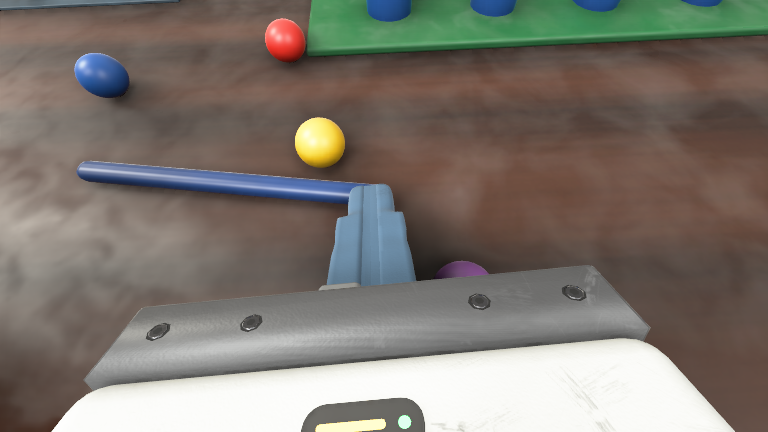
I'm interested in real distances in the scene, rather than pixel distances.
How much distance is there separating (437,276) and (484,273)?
0.063 ft

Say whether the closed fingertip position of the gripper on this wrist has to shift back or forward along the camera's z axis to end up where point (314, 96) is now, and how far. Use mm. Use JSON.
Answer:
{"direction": "forward", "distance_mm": 58}

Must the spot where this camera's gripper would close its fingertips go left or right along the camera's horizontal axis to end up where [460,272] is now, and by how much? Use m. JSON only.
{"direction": "right", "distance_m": 0.037}

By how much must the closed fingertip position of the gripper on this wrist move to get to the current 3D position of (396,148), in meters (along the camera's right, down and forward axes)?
(0.014, -0.035, 0.033)

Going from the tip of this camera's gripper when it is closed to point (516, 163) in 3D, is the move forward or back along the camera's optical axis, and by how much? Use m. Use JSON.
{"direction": "forward", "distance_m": 0.026}

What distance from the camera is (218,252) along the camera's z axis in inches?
6.48

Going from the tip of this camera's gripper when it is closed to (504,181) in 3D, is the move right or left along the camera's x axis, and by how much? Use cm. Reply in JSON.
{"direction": "right", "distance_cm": 7.5}

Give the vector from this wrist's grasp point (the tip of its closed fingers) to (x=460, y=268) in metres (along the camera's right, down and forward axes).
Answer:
(0.037, 0.029, -0.032)

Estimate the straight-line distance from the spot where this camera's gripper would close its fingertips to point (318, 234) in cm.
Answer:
3.3

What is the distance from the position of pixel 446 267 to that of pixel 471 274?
1.2 centimetres

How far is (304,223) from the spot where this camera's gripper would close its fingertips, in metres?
0.039

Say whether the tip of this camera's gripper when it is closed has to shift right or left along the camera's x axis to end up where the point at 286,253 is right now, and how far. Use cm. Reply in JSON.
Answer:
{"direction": "left", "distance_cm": 4.4}

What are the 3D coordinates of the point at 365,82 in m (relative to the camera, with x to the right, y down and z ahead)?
(-0.013, -0.095, 0.228)

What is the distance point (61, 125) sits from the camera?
8.37 inches

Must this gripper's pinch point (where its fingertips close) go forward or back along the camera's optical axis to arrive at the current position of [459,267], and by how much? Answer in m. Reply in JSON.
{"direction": "back", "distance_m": 0.031}

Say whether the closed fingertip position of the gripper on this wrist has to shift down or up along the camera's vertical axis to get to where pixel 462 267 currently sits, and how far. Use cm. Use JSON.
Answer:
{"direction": "down", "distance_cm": 2.8}

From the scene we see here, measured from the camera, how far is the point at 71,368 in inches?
5.46

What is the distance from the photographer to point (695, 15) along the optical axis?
0.813 feet

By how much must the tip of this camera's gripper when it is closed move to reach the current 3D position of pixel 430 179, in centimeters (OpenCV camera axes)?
(3.3, -1.4, 2.1)
